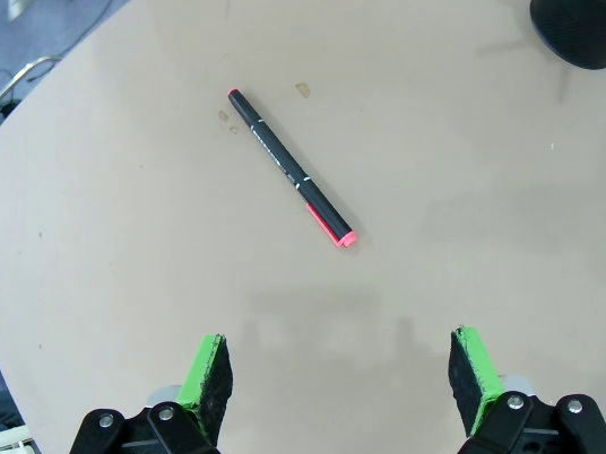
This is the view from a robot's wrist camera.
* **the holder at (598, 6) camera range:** 0.167m
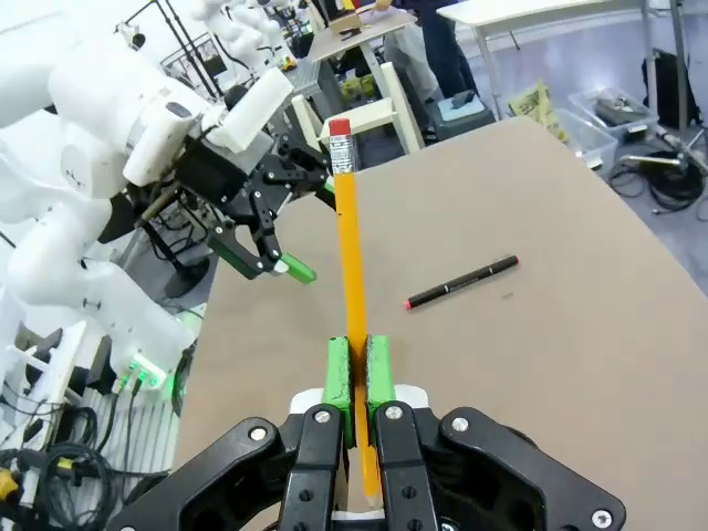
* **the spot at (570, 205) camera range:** 0.437m
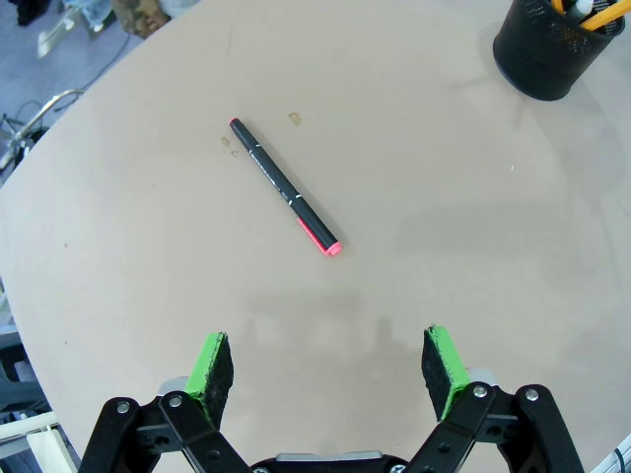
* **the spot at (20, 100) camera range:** 1.491m
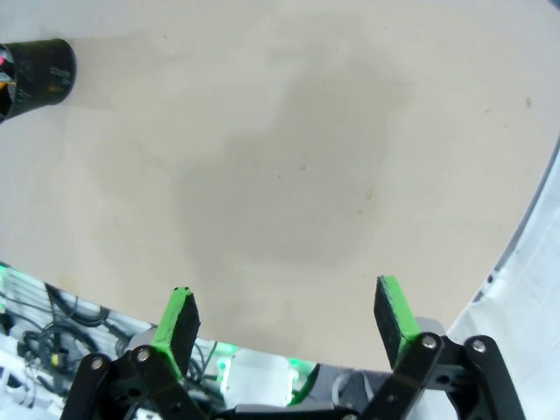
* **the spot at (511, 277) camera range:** 1.218m
